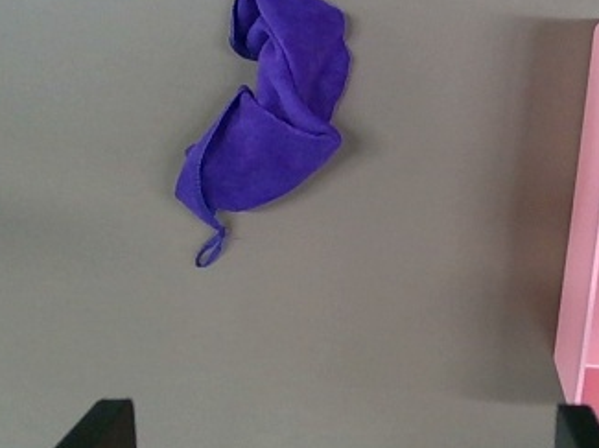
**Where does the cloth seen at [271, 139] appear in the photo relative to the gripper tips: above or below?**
Above

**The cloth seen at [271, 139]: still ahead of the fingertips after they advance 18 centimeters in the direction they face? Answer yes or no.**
Yes

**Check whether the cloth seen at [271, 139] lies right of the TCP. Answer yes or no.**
No

